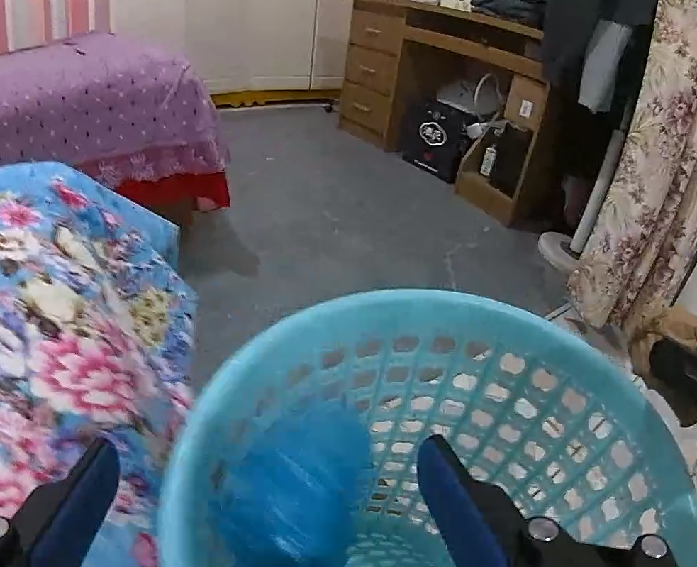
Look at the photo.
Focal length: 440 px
Prompt: From the camera, how far is pixel 187,103?
Response: Maybe 34.2 in.

Prompt: What distance is there between pixel 543,513 and pixel 612,411?
Response: Looks like 3.6 in.

Prompt: Please report the distance between the lens and pixel 612,411.
Response: It's roughly 8.5 in from the lens.

Prompt: Which of these is closer to the viewer: pixel 288,301 or pixel 102,221?
Response: Pixel 102,221, it seems.

